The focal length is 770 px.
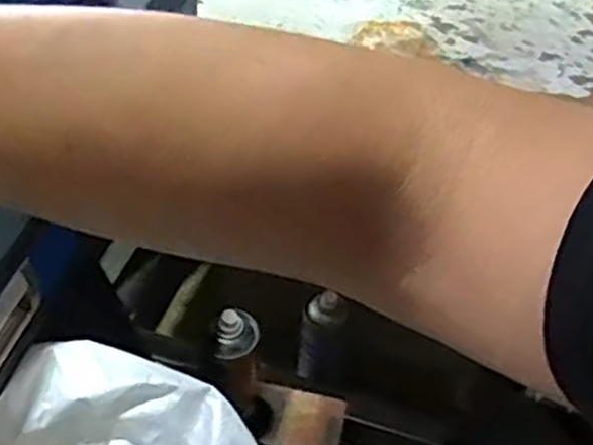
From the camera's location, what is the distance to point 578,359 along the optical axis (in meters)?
0.22

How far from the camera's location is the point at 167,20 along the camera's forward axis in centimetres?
24.2

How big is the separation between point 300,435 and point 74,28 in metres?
0.72

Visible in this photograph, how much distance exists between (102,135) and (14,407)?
0.884 ft

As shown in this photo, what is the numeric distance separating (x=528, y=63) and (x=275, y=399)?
0.48 metres

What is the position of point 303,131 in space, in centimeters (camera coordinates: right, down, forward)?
(0.2, -2.7, 22.9)

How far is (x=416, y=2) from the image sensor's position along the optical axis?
698 millimetres

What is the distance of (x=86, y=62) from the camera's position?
0.24m

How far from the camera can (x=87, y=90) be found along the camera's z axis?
0.24 meters

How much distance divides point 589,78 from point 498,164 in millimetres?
455

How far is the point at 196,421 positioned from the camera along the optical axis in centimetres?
45.9

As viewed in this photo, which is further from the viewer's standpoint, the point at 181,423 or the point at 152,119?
the point at 181,423

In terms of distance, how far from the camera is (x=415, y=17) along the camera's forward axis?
0.68 m

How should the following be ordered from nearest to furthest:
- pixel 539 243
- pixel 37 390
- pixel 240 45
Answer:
pixel 539 243
pixel 240 45
pixel 37 390

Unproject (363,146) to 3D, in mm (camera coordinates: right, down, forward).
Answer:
(20, -23, 228)

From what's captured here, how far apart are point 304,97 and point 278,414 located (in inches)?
28.01

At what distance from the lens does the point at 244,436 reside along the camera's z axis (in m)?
0.46

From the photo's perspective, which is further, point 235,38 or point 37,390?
point 37,390

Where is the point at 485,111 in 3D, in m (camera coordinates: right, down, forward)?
(0.058, -0.034, 0.234)

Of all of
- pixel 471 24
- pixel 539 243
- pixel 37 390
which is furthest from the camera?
pixel 471 24

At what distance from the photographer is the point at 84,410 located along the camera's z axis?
0.44m

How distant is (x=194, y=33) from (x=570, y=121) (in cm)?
12.1

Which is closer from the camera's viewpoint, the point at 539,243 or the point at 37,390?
the point at 539,243
